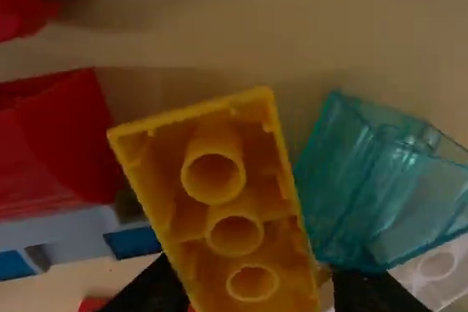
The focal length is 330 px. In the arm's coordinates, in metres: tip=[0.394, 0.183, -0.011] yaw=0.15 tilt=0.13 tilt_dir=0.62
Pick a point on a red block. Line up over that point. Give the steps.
Red block: at (50, 148)
Going straight down, the gripper lands at: (263, 256)
Gap right in the picture ≈ -0.041 m
Gap up in the picture ≈ 0.045 m
Picture right, in the arm's axes = (cos(yaw), sin(yaw)) = (cos(0.15), sin(0.15)) = (0.989, 0.149)
Picture up, in the arm's axes = (-sin(yaw), cos(yaw)) = (-0.149, 0.989)
Move = gap right × picture right + gap up × picture up = -0.041 × (0.989, 0.149) + 0.045 × (-0.149, 0.989) = (-0.047, 0.038) m
New position = tip + move = (0.394, 0.183) + (-0.047, 0.038) = (0.347, 0.221) m
Length of the move = √((-0.047)² + 0.038²) = 0.060 m
Lined up to begin with (within 0.02 m)? 0.060 ≥ 0.02, so no
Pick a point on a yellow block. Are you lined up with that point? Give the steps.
Yellow block: at (280, 249)
Going straight down, the gripper lands at: (263, 256)
Gap right in the picture ≈ 0.002 m
Gap up in the picture ≈ 0.013 m
Picture right, in the arm's axes = (cos(yaw), sin(yaw)) = (cos(0.15), sin(0.15)) = (0.989, 0.149)
Picture up, in the arm's axes = (-sin(yaw), cos(yaw)) = (-0.149, 0.989)
Move = gap right × picture right + gap up × picture up = 0.002 × (0.989, 0.149) + 0.013 × (-0.149, 0.989) = (0.000, 0.013) m
New position = tip + move = (0.394, 0.183) + (0.000, 0.013) = (0.394, 0.196) m
Length of the move = √(0.000² + 0.013²) = 0.013 m
Lined up (within 0.02 m)? 0.013 < 0.02, so yes
